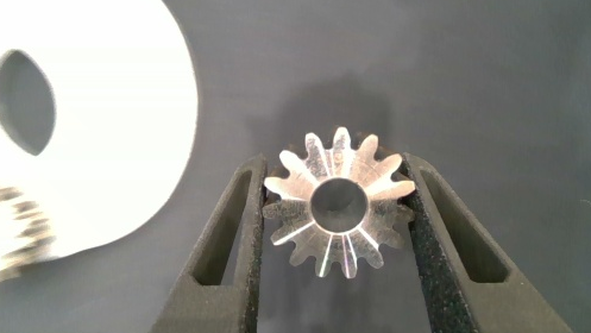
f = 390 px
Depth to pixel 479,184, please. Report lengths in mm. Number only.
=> 164
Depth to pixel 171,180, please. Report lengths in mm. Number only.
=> 172
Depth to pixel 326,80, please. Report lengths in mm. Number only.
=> 165
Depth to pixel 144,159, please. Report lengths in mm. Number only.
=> 169
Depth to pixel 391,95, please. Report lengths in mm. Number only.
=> 163
